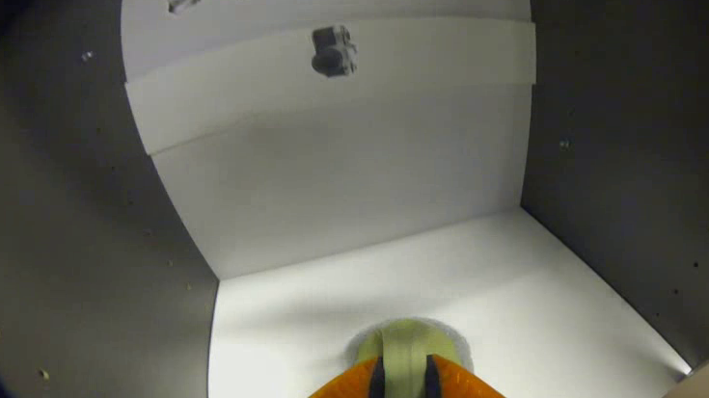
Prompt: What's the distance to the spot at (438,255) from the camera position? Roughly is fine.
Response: 30 cm

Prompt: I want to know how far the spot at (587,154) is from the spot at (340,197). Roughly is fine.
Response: 24 cm

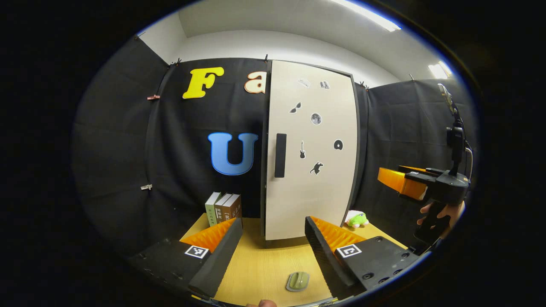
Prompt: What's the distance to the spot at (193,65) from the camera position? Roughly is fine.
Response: 72 cm

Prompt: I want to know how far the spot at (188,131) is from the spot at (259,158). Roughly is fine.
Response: 54 cm

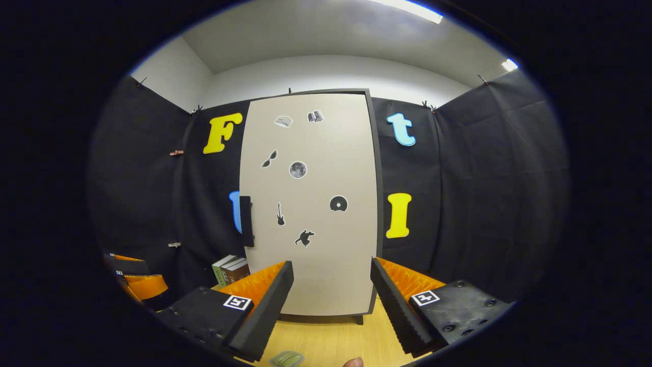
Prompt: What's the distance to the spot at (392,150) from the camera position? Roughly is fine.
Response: 86 cm

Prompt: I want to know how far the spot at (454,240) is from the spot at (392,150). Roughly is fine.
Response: 73 cm

